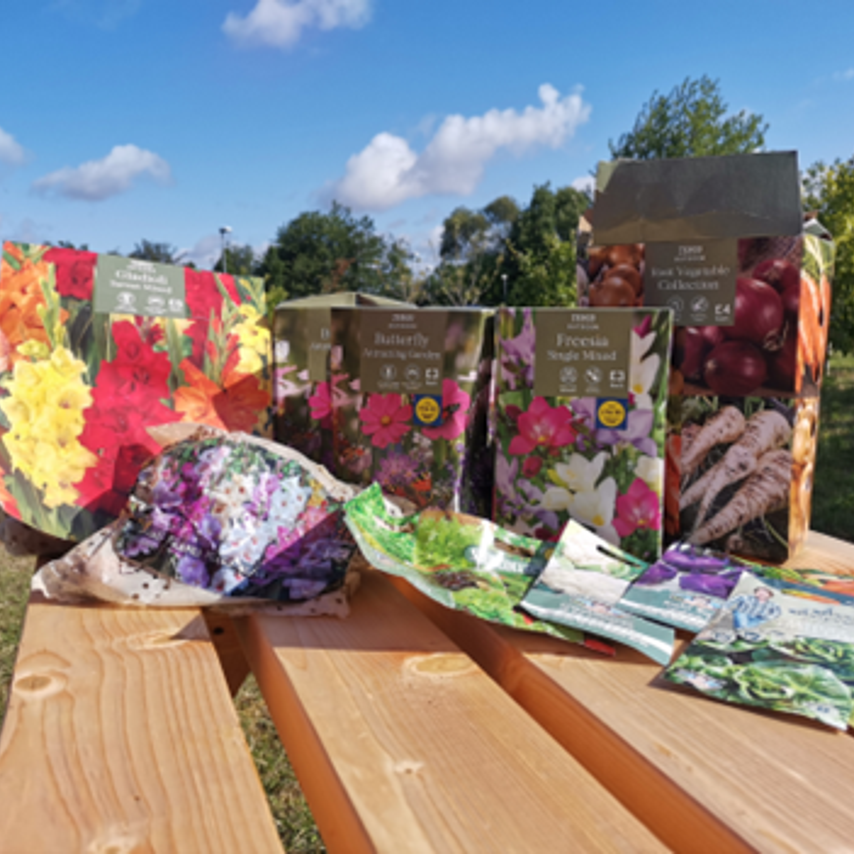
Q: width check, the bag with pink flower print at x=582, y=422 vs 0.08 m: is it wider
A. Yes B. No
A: A
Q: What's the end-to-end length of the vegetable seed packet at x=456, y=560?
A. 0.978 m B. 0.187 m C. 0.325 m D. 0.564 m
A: B
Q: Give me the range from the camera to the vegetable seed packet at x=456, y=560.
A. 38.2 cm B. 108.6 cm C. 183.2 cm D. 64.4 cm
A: D
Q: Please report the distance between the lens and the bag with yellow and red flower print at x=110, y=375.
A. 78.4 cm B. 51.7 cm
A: A
